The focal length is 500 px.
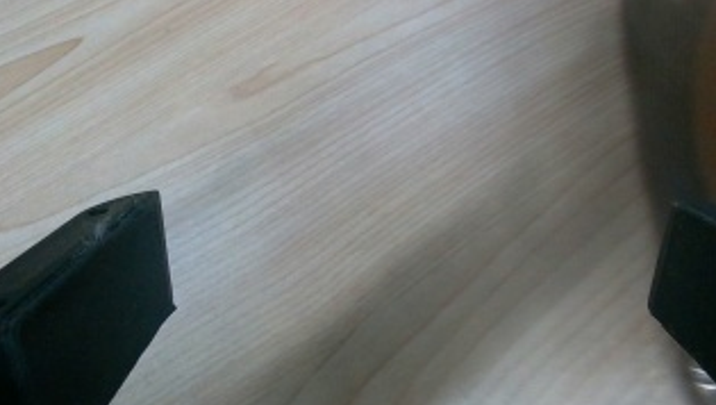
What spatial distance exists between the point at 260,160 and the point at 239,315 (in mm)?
53

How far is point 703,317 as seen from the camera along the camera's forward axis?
7.8cm

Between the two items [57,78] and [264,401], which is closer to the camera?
[264,401]

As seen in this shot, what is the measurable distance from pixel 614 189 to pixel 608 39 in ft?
0.212

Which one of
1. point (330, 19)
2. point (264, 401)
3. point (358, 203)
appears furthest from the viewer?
point (330, 19)

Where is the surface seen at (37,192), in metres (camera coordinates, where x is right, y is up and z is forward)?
(-0.108, 0.003, 0.167)

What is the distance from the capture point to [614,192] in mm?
174

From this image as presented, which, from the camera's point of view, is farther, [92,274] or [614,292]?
[614,292]

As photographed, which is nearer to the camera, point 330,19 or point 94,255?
point 94,255

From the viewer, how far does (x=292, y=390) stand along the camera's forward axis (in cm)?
15.0

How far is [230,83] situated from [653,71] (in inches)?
6.45

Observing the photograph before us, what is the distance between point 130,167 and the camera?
0.171 meters

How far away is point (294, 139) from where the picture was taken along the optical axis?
0.577 feet

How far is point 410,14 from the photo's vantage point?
0.195 metres

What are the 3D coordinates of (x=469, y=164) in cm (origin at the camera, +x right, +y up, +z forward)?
(4.0, 1.3, 17.5)

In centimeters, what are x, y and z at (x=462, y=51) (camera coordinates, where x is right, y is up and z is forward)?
(4.1, 5.9, 19.0)

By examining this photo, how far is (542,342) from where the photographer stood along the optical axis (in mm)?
157

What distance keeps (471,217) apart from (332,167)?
5.1cm

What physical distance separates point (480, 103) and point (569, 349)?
0.091 metres

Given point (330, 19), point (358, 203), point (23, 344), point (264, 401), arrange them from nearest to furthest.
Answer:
point (23, 344) < point (264, 401) < point (358, 203) < point (330, 19)

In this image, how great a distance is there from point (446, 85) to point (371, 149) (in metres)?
0.039

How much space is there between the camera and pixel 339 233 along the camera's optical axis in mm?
166

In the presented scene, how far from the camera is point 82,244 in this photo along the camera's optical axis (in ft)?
0.228
